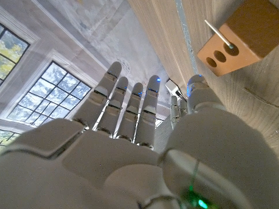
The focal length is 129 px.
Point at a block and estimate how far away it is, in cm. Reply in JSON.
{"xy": [245, 35], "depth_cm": 13.6}
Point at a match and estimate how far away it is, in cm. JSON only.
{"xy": [219, 35], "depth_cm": 15.4}
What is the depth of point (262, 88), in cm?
22.8
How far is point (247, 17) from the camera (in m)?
0.13
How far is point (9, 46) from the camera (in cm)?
35.0
